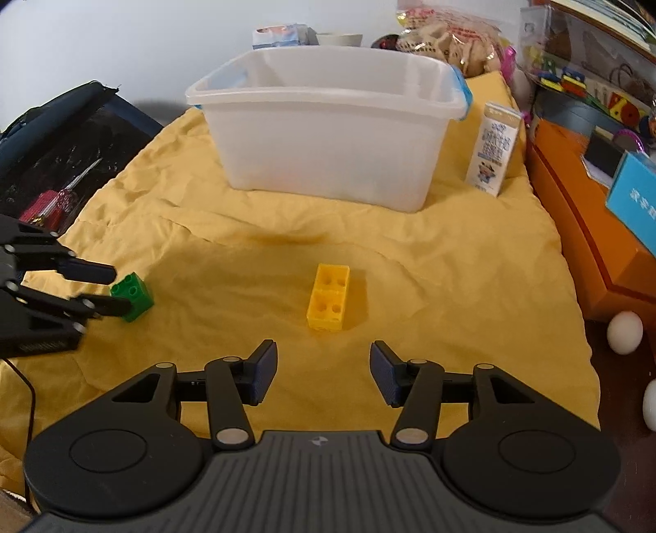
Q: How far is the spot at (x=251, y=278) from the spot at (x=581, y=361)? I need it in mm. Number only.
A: 298
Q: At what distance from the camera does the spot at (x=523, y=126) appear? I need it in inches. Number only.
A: 14.7
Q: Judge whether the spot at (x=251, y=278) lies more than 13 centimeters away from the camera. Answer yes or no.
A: yes
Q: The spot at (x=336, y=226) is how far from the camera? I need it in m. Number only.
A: 0.299
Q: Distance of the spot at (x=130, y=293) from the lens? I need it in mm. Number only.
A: 218
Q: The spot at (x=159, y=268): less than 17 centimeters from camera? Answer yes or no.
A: no
